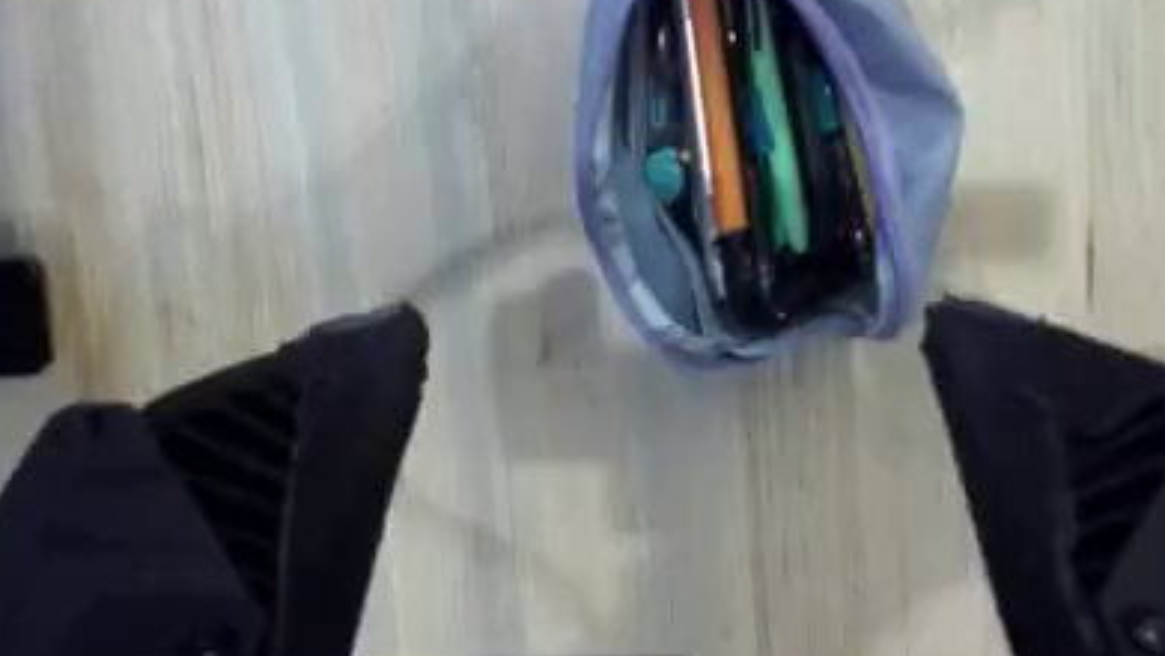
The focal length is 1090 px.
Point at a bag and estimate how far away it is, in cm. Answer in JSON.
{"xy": [764, 99], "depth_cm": 37.8}
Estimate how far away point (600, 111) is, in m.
0.32
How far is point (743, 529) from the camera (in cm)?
43.2
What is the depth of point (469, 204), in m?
0.42
